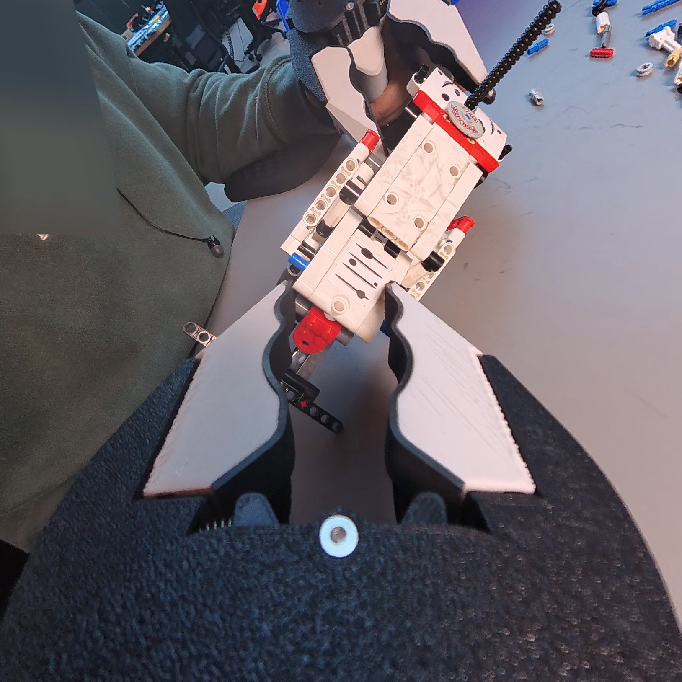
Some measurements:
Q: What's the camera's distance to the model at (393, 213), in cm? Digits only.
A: 14.2
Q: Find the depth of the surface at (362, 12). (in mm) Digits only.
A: 215
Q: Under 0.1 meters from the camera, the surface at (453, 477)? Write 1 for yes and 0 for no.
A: 1
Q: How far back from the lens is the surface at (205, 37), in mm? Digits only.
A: 2915
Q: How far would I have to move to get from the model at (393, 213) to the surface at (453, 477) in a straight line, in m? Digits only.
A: 0.112
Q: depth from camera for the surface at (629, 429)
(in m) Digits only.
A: 0.134
